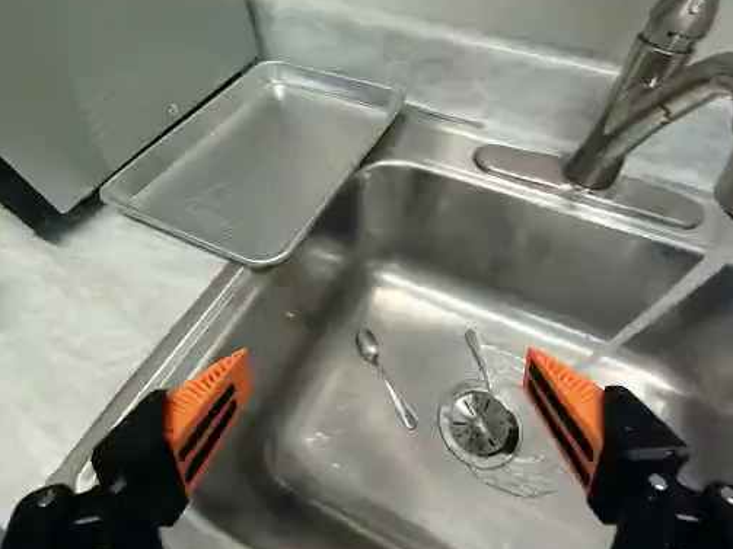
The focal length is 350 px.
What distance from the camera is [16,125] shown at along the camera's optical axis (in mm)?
301

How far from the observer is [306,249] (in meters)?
0.380

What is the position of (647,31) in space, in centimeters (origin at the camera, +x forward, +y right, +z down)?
(27.3, 23.3, -20.2)

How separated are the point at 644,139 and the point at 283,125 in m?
0.415

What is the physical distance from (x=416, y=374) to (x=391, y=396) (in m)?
0.048

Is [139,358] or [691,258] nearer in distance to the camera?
[139,358]

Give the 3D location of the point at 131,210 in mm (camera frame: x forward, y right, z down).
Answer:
(369, -239, -65)

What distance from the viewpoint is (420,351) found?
0.520m

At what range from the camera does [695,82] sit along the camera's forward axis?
0.713ft

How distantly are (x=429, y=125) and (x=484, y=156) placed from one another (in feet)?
0.303

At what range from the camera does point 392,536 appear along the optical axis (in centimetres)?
40.4

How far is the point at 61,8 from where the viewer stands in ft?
0.978

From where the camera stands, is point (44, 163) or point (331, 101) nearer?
point (44, 163)

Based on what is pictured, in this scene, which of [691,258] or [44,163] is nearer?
[44,163]

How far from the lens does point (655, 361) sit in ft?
1.510

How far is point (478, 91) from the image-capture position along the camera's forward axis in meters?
0.454

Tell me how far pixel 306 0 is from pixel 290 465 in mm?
613
